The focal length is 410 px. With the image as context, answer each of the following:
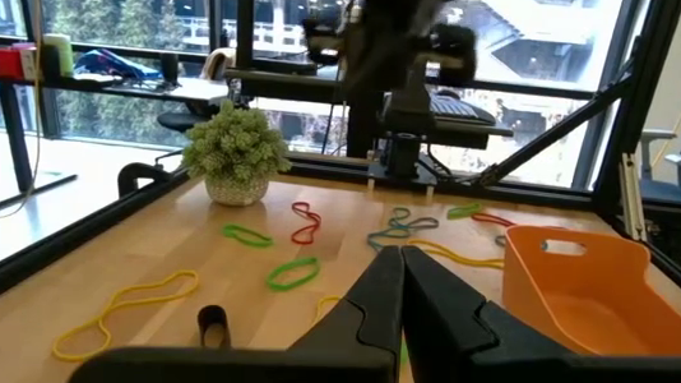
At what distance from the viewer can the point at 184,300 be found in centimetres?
39.1

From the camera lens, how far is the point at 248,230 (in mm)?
539

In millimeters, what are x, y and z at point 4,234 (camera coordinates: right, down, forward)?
(-1836, 234, 2284)

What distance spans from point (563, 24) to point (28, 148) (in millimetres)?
3471

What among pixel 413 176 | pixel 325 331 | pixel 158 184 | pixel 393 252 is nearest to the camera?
pixel 325 331

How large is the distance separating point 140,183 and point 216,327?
387 mm

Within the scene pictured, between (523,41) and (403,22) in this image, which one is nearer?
(403,22)

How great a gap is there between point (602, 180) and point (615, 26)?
2.461 meters

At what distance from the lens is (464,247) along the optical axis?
546 millimetres

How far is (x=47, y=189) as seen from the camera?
2848 millimetres

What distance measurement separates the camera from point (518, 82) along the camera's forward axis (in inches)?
104.60

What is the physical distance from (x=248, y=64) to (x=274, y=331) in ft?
3.069

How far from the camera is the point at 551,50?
258.3cm

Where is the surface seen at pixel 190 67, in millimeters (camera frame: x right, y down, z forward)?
(-932, -774, 2591)

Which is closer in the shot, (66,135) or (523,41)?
(523,41)

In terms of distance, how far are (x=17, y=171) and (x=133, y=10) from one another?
126.3 centimetres

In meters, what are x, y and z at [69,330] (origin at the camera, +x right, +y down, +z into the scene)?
(-0.221, 0.113, 0.340)

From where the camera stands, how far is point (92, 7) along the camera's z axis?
278.5 centimetres

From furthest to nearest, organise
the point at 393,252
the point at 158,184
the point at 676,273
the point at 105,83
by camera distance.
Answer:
the point at 105,83 > the point at 158,184 > the point at 676,273 > the point at 393,252

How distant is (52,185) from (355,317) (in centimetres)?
344.9

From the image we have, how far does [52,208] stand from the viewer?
2616 millimetres

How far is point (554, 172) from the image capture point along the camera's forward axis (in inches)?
86.42
